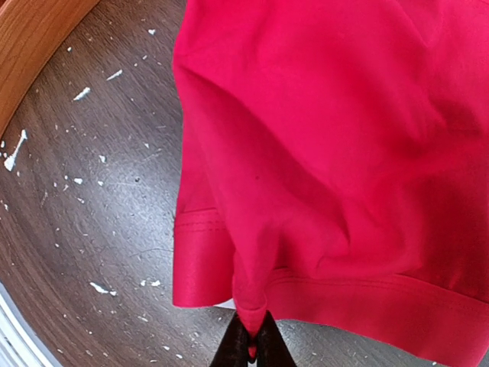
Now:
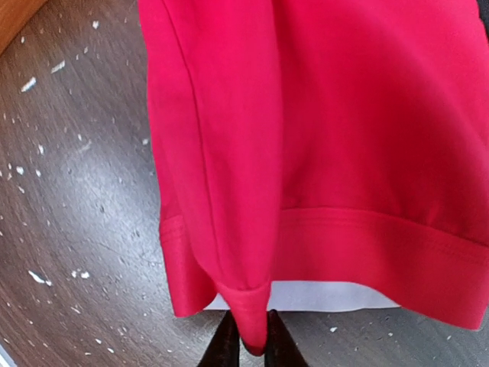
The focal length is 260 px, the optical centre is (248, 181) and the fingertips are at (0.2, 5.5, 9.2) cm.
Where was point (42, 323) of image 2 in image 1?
[103, 333]
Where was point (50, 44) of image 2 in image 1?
[103, 52]
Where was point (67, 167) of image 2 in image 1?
[134, 176]
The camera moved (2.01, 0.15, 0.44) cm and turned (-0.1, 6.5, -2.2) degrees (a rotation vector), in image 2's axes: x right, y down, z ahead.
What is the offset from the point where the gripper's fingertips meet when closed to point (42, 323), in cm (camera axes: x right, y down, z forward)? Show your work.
Same point in image 1: (103, 333)
Lens distortion: too large to triangulate
Estimated depth ~ 10.2 cm
Right of the camera ~ -12.0 cm
Down from the camera ~ 8.3 cm
From the fingertips = (right, down, depth) - fingertips = (-12.0, 8.3, 10.2) - (0.2, 5.5, 9.2) = (-12.2, 2.8, 1.0) cm
Between the fingers? no
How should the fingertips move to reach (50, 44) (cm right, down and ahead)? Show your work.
Same point in image 1: (103, 52)
Lens distortion: too large to triangulate
Estimated depth ~ 10.0 cm
Right of the camera ~ -10.8 cm
Down from the camera ~ -7.5 cm
From the fingertips = (right, down, depth) - fingertips = (-10.8, -7.5, 10.0) - (0.2, 5.5, 9.2) = (-11.0, -13.0, 0.8) cm
Between the fingers? no
